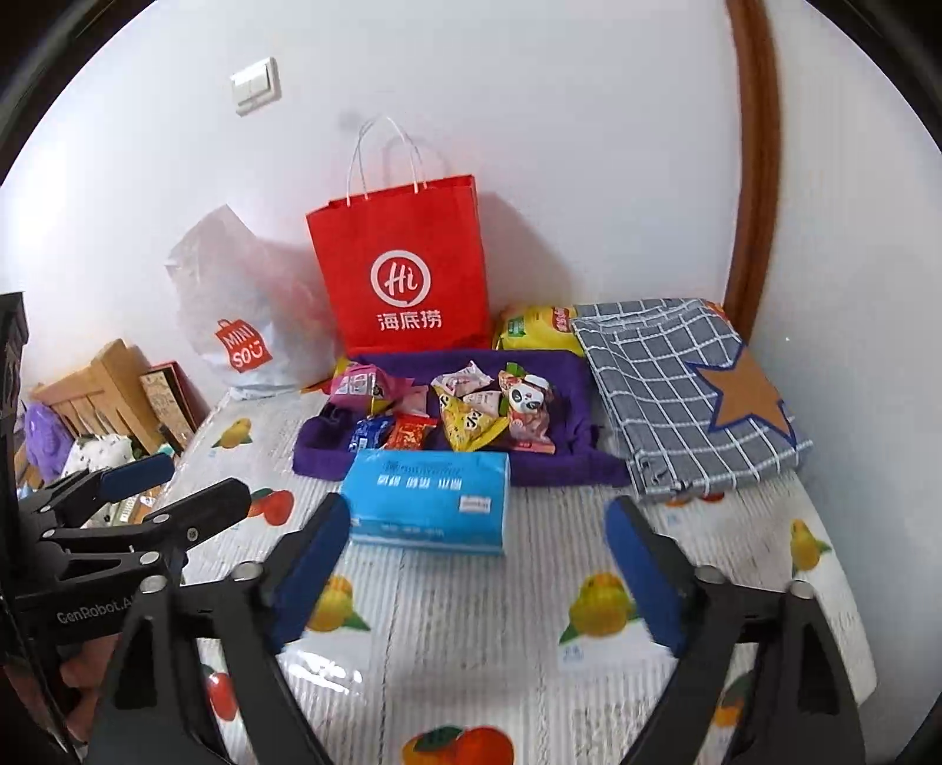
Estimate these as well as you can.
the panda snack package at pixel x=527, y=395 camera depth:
0.388 m.
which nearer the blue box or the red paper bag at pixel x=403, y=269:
The blue box.
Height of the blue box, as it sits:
0.061 m.
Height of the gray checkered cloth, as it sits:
0.080 m.
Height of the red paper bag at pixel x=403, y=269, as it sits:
0.270 m.
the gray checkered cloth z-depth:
0.488 m.
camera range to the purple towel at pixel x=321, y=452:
0.389 m.
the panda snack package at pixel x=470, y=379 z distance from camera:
0.493 m.
